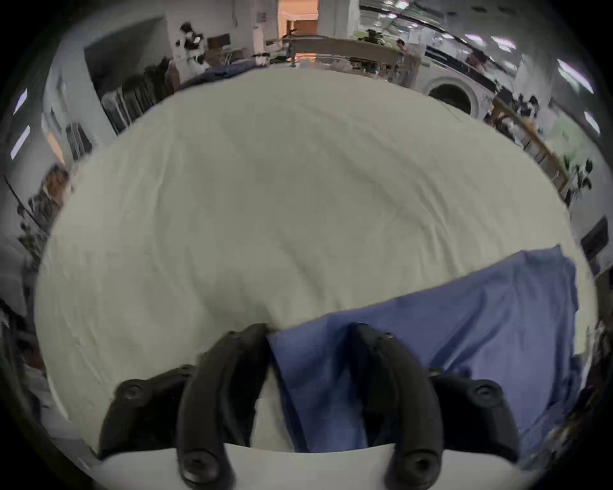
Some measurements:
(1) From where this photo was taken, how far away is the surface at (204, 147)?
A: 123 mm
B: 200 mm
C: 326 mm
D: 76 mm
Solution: B
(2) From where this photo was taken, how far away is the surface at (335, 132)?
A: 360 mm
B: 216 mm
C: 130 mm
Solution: B
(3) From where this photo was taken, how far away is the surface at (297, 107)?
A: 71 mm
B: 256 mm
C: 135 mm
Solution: B
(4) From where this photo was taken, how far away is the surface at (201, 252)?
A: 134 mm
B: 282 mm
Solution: A
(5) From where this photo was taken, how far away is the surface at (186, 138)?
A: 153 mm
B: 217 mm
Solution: B
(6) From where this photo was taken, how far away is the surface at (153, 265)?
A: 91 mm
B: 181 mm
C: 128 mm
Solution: C
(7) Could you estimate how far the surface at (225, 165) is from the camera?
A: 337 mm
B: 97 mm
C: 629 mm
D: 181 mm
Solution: D
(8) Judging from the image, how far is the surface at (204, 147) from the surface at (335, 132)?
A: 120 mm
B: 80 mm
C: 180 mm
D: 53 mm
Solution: C
